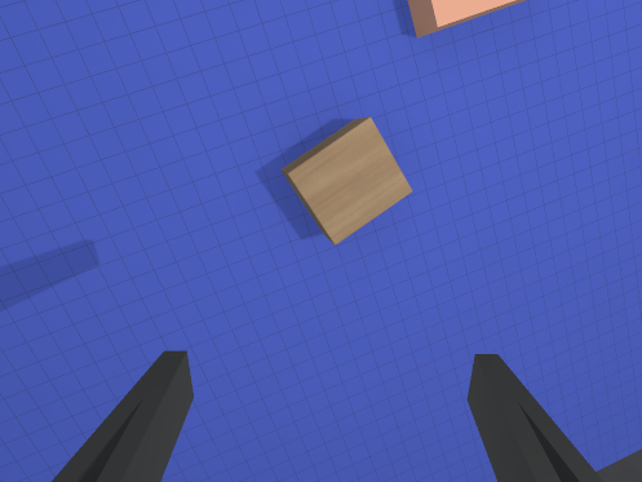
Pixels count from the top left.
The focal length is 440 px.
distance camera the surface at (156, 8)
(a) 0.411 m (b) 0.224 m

(b) 0.224 m

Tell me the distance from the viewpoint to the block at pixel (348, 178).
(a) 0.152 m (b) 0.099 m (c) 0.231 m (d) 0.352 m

(c) 0.231 m

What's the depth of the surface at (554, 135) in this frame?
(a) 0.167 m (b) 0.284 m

(b) 0.284 m

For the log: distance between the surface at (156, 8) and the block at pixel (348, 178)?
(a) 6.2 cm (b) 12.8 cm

(b) 12.8 cm

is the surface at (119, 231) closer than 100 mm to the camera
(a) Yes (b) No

(b) No

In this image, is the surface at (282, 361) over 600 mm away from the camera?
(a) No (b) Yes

(a) No

